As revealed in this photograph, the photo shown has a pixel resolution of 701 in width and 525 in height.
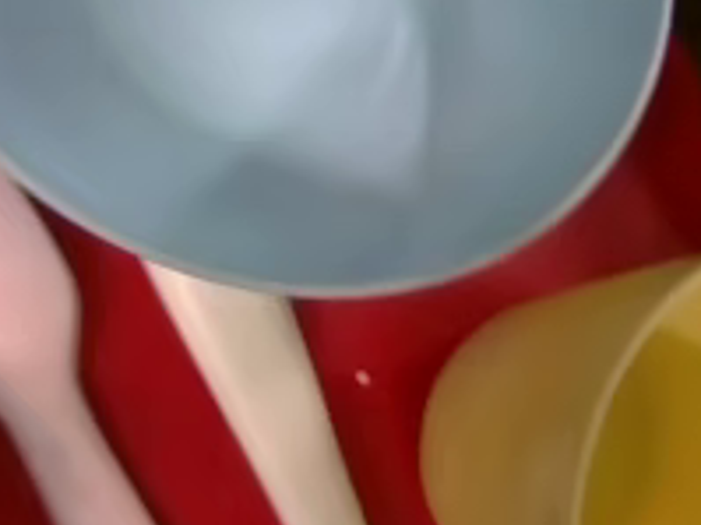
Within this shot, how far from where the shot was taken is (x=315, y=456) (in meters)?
0.207

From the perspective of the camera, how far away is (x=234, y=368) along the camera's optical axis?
7.95 inches

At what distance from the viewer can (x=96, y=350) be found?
202mm

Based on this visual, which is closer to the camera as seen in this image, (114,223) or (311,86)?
(114,223)

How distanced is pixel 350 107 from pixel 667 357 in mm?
73

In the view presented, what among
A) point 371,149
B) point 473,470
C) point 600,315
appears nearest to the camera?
point 600,315

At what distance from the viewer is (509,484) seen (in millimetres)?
158

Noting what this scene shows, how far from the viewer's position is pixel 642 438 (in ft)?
0.691

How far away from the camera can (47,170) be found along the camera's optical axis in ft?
0.555

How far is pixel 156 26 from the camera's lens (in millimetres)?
198

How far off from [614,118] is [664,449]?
0.236ft

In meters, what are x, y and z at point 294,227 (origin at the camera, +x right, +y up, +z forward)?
(-0.008, 0.006, 0.185)

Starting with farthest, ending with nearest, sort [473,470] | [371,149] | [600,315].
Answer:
1. [371,149]
2. [473,470]
3. [600,315]

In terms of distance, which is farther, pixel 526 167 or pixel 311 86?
pixel 311 86

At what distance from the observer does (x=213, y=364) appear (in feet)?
0.660

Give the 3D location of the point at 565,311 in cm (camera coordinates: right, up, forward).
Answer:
(3.4, -0.8, 17.7)

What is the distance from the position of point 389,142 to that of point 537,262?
4.2 cm

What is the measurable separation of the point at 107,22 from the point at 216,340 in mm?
55

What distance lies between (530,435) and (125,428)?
0.260 ft

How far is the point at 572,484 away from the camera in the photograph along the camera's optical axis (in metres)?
0.131

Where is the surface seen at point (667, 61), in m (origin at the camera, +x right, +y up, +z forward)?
(0.063, 0.040, 0.219)

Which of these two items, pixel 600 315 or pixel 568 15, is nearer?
pixel 600 315

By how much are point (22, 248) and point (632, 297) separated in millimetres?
101
